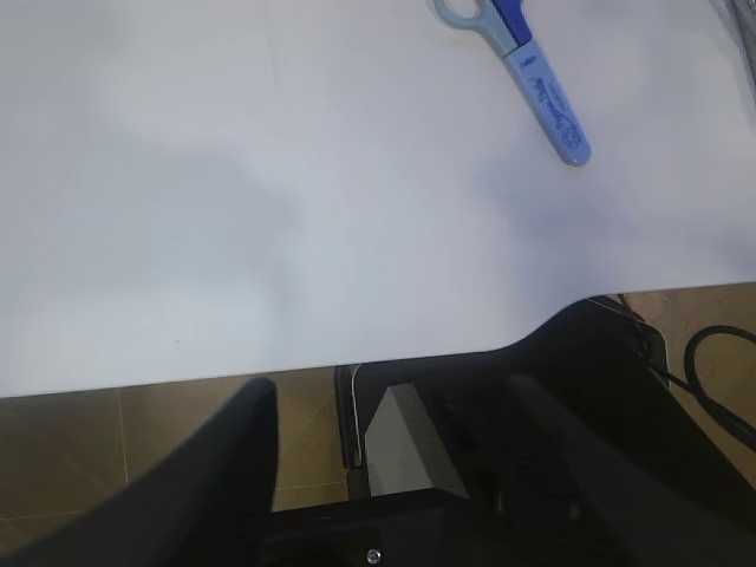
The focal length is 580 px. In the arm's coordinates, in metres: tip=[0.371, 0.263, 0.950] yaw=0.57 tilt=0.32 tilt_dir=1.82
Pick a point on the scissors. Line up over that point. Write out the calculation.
Scissors: at (500, 23)
Spot straight below the gripper: (347, 303)
Offset right in the image ≈ 0.076 m
Offset up in the image ≈ 0.143 m
Image right, in the arm's axes = (cos(yaw), sin(yaw)) = (cos(0.57), sin(0.57)) = (0.842, 0.540)
Image up, in the arm's axes = (-sin(yaw), cos(yaw)) = (-0.540, 0.842)
Move = offset right · image right + offset up · image up = 0.076 · (0.842, 0.540) + 0.143 · (-0.540, 0.842) = (-0.013, 0.161) m
Target = tip + move = (0.371, 0.263) + (-0.013, 0.161) = (0.358, 0.424) m
Length of the move = √((-0.013)² + 0.161²) = 0.162 m
Already lined up (within 0.02 m)? 0.162 ≥ 0.02, so no
